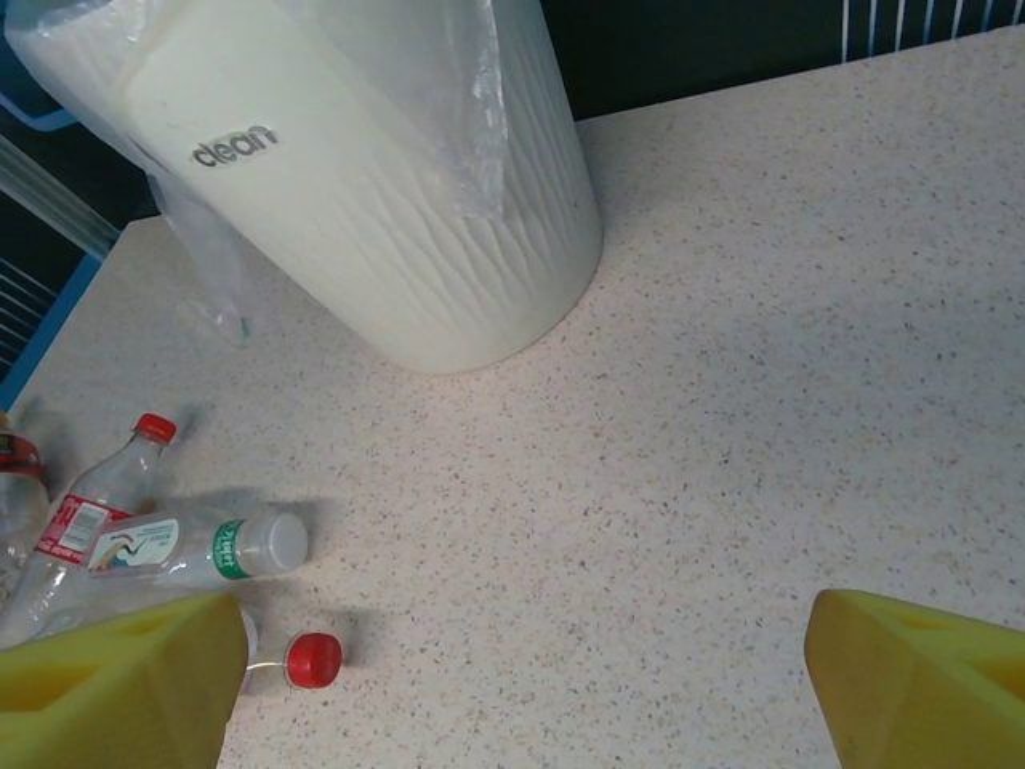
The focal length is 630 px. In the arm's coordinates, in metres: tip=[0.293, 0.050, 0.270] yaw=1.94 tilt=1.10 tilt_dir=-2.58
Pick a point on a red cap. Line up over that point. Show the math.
Red cap: pixel (314, 652)
Spot straight below the gripper: (723, 758)
Gap right in the picture ≈ -0.212 m
Gap up in the picture ≈ 0.055 m
Picture right, in the arm's axes = (cos(yaw), sin(yaw)) = (cos(1.94), sin(1.94)) = (-0.361, 0.933)
Picture up, in the arm's axes = (-sin(yaw), cos(yaw)) = (-0.933, -0.361)
Move = gap right × picture right + gap up × picture up = -0.212 × (-0.361, 0.933) + 0.055 × (-0.933, -0.361) = (0.025, -0.218) m
Target = tip + move = (0.293, 0.050) + (0.025, -0.218) = (0.318, -0.168) m
Distance to move = √(0.025² + (-0.218)²) = 0.219 m
Lined up before moving (within 0.02 m)? 0.219 ≥ 0.02, so no
